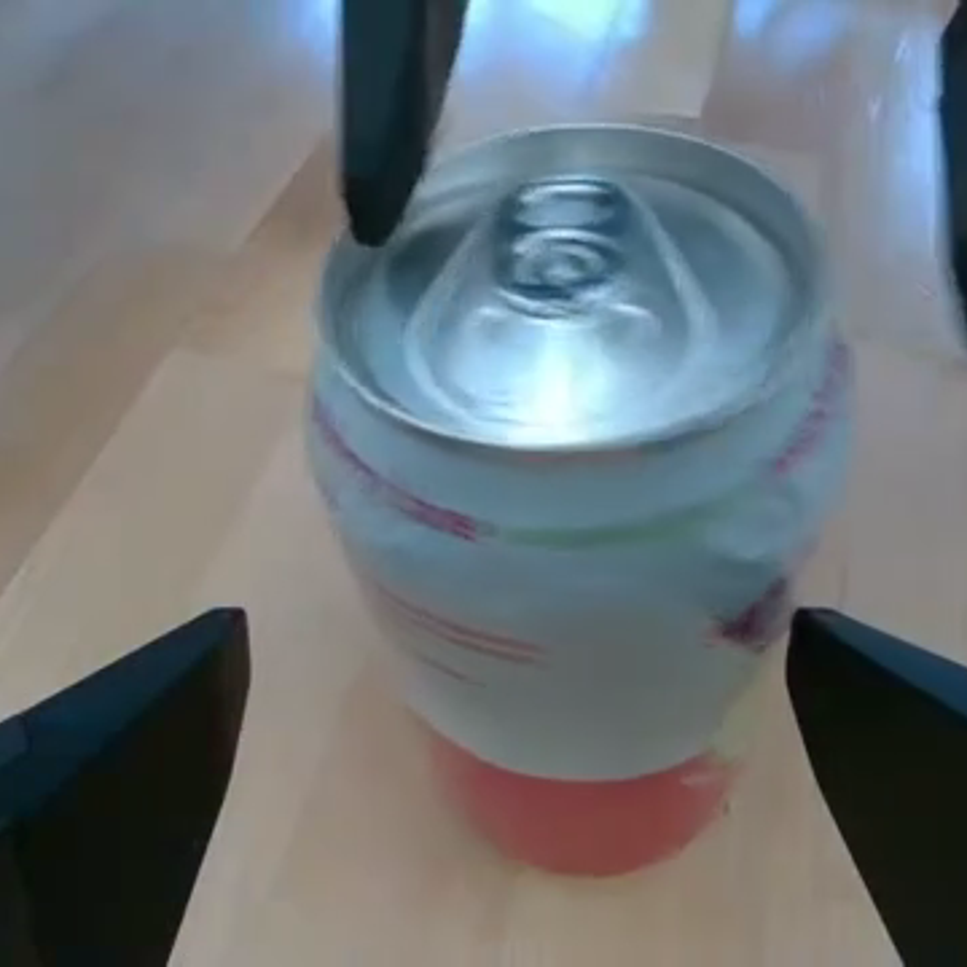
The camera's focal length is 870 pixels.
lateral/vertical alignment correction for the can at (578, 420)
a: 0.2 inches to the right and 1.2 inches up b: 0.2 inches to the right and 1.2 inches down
a: 0.2 inches to the right and 1.2 inches up
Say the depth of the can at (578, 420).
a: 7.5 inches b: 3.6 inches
b: 3.6 inches
